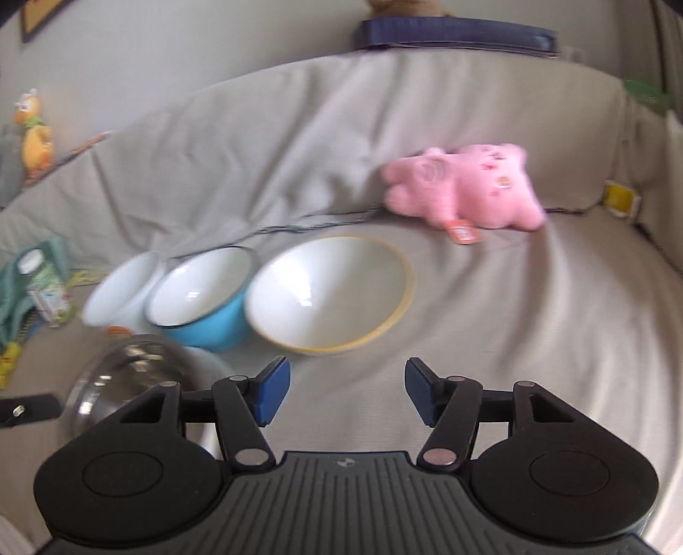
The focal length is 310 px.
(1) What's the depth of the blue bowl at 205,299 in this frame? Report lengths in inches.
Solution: 14.4 in
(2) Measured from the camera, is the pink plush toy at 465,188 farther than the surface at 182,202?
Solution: no
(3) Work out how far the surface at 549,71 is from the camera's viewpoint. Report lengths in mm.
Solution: 388 mm
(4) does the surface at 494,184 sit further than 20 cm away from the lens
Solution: yes
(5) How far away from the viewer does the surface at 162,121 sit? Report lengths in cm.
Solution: 43.9 cm
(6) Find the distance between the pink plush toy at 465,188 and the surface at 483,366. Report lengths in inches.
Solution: 10.4 in
